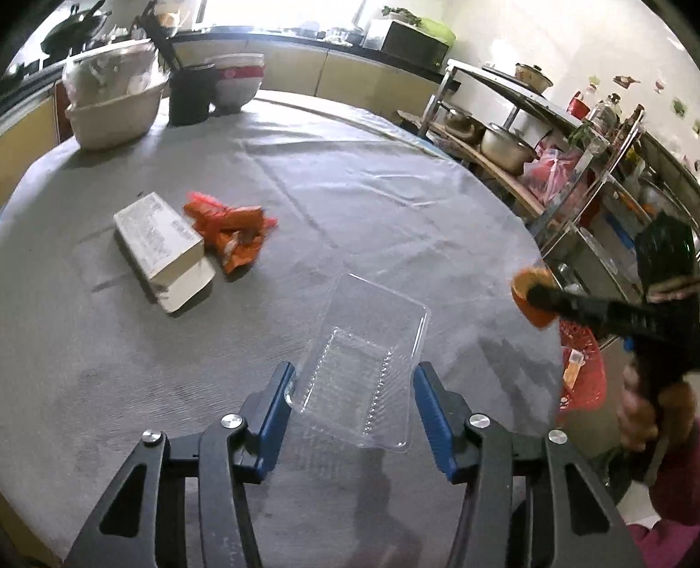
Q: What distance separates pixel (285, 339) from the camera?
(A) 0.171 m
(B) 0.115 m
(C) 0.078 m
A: (A)
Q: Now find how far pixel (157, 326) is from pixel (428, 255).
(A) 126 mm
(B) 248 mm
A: (B)
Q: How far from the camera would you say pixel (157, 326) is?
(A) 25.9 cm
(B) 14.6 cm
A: (B)
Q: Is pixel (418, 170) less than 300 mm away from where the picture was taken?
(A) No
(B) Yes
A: (A)
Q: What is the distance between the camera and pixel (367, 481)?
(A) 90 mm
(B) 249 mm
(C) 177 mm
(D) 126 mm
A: (D)
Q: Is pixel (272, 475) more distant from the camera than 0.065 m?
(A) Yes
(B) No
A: (A)
